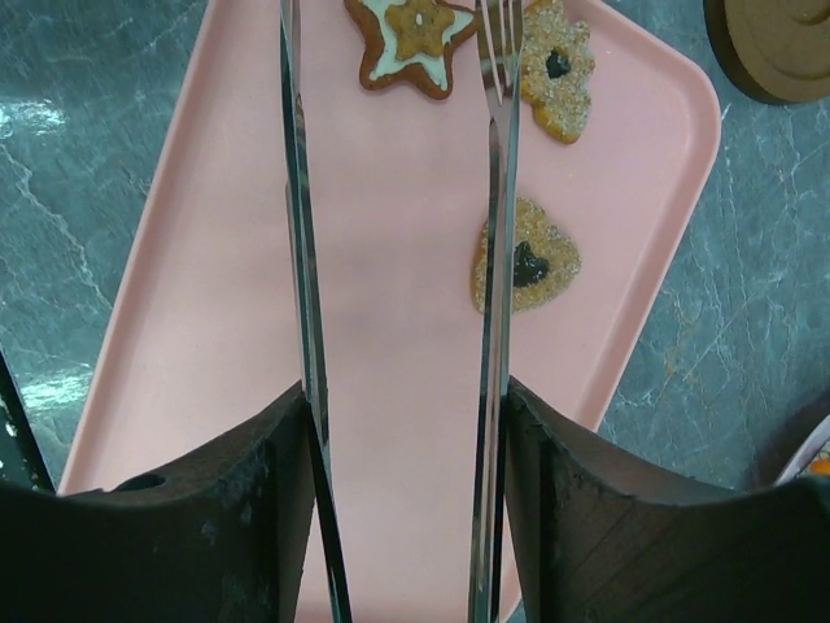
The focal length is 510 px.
Q: Which way does the pink tray at (200, 344) travel if it's shoved inward, toward the photo's middle, left or right?
A: right
Q: Scanning upward from the bottom edge of the image, which of the star cookie at (546, 256) or the flower cookie at (558, 59) do you hit last?
A: the flower cookie
